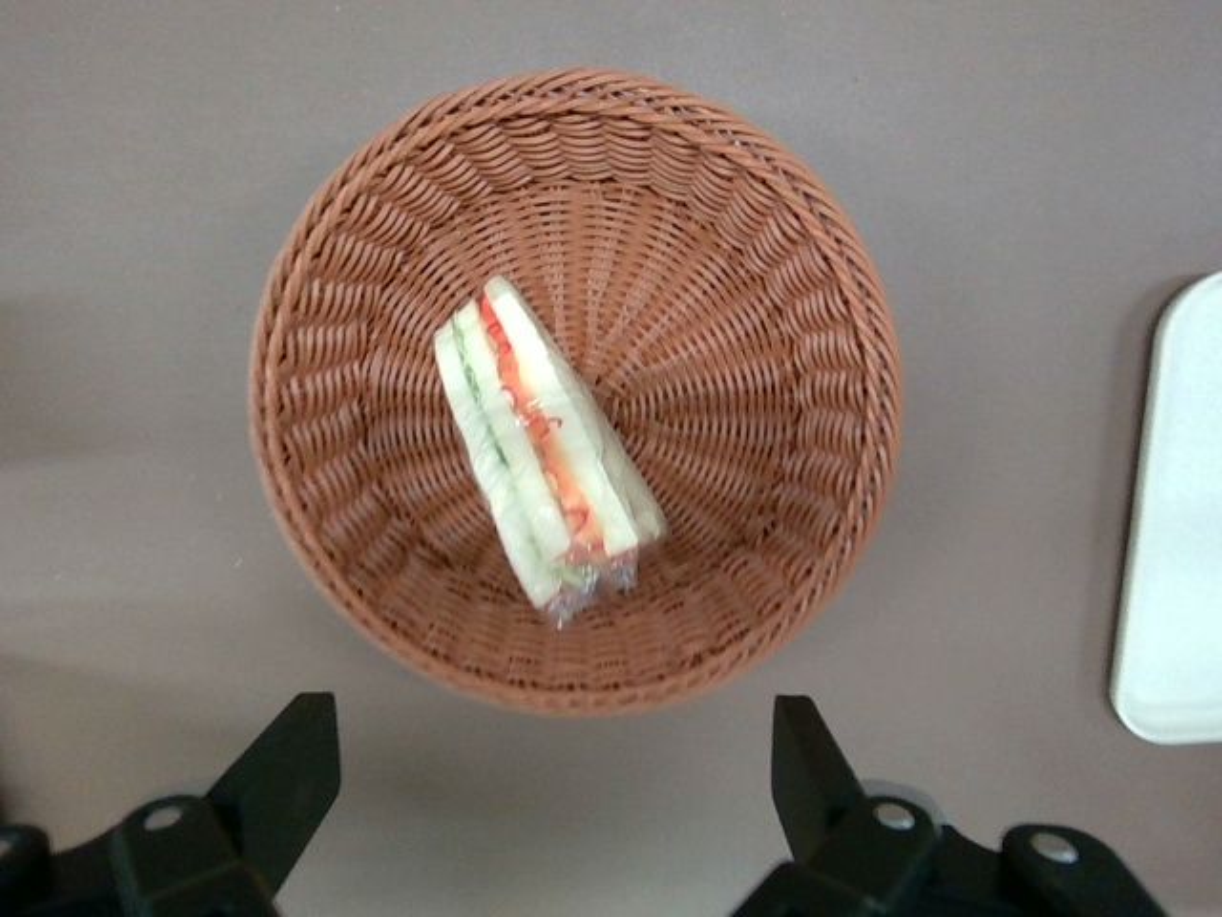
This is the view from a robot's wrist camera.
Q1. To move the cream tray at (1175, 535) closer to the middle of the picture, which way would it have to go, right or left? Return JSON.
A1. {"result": "left"}

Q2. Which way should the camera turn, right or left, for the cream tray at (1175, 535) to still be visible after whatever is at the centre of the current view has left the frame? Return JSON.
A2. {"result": "right"}

